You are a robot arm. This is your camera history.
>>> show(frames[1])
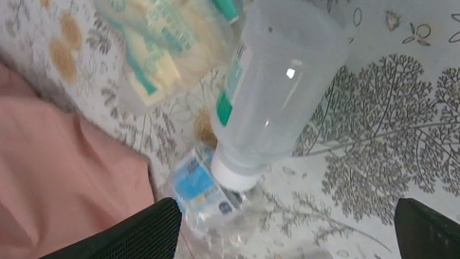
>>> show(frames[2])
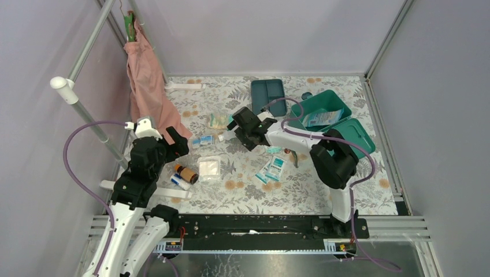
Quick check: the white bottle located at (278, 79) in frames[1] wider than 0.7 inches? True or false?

true

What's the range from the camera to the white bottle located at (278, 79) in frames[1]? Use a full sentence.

From where the picture was taken, the white bottle located at (278, 79) in frames[1] is about 6.4 inches away.

